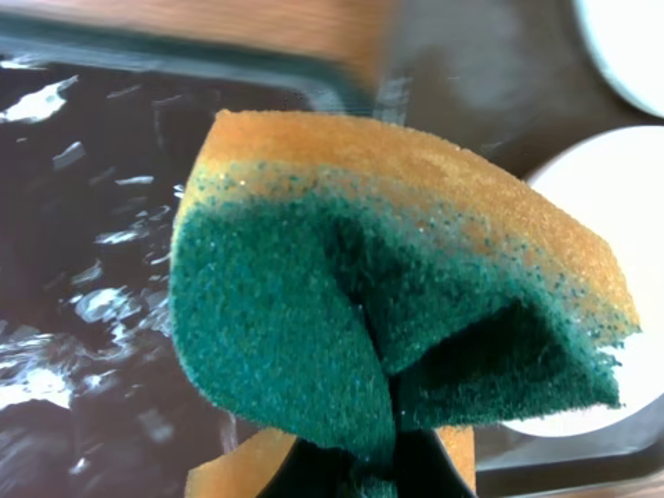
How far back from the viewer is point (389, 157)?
6.4cm

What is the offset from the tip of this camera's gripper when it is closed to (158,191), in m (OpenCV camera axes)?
(-0.077, -0.057, 0.092)

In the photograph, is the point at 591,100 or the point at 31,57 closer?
the point at 31,57

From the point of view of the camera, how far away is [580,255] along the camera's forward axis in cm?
6.4

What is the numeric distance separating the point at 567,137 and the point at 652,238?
0.09 metres

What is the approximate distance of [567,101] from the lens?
0.707 ft

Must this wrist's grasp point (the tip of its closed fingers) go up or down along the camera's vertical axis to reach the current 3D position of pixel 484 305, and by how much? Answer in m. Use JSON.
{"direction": "up", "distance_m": 0.026}

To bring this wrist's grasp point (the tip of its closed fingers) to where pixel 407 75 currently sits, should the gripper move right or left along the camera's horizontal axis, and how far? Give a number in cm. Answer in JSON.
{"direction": "right", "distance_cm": 2.6}

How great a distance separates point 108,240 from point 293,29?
0.11 metres

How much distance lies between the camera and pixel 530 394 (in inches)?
2.48

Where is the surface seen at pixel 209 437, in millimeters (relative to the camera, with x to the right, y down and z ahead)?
(-60, 94, 228)

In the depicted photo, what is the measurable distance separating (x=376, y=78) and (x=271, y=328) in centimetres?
15.8

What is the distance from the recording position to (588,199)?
0.23 meters

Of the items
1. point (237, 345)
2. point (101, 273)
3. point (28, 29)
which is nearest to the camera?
point (237, 345)

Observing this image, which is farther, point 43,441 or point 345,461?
point 43,441

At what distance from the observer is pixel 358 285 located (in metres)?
0.06

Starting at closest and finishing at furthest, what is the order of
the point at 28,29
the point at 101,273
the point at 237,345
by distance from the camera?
the point at 237,345 < the point at 28,29 < the point at 101,273

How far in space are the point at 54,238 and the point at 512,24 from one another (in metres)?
0.21

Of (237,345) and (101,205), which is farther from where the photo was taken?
(101,205)

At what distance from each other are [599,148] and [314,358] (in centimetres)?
21.6

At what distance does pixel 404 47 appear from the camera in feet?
0.63

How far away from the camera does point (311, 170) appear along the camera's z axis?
59 mm

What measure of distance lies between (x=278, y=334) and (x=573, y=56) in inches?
8.63

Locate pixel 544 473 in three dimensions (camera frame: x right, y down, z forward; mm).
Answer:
(147, 156, 296)

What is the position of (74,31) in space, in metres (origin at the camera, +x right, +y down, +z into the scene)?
(-0.090, -0.077, 0.165)

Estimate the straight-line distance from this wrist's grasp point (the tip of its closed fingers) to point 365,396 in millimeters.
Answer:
33

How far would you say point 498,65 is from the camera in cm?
20.3
